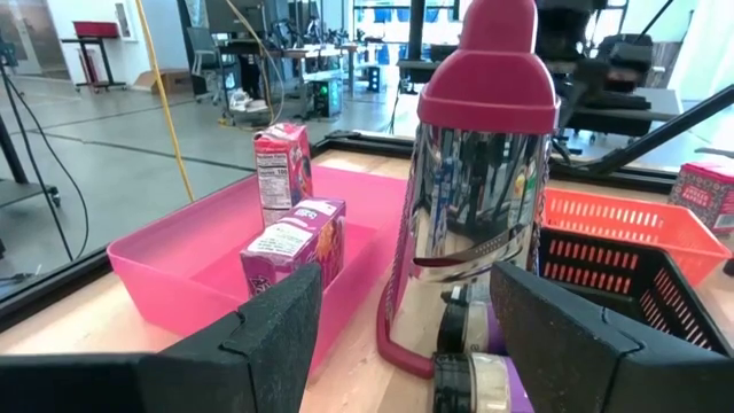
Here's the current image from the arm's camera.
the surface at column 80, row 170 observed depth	112 in.
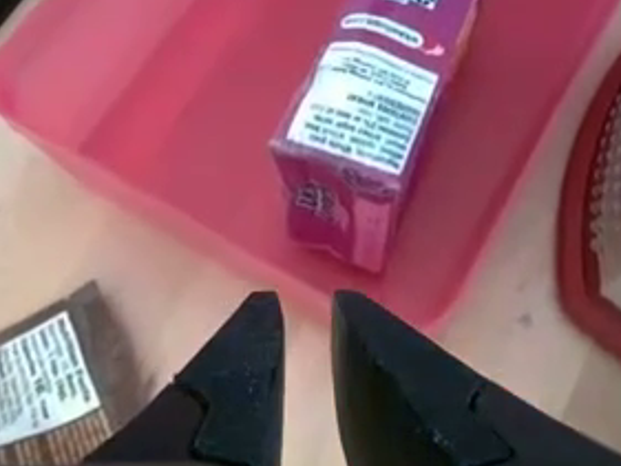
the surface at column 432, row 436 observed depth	3 in.
